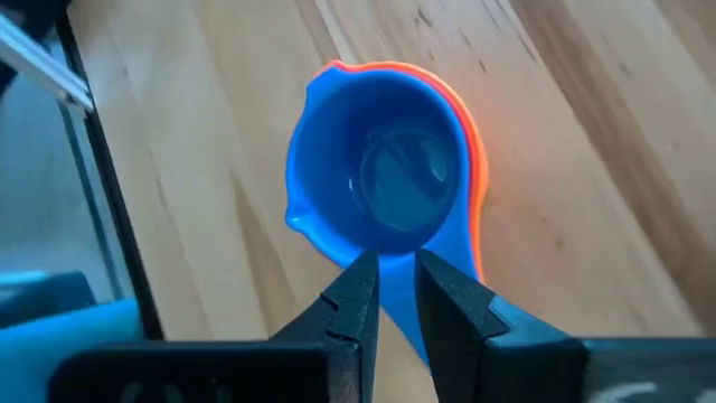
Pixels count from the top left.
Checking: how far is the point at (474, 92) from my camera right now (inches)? It's about 7.1 inches away.
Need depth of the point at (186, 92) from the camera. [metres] It's 0.272 metres away.
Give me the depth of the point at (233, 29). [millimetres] 250 millimetres.
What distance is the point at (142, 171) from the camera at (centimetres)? Roughly 29.6 centimetres from the viewpoint.
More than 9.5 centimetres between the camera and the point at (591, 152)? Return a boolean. True
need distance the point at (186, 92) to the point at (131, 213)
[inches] Around 4.6 inches, point to point.
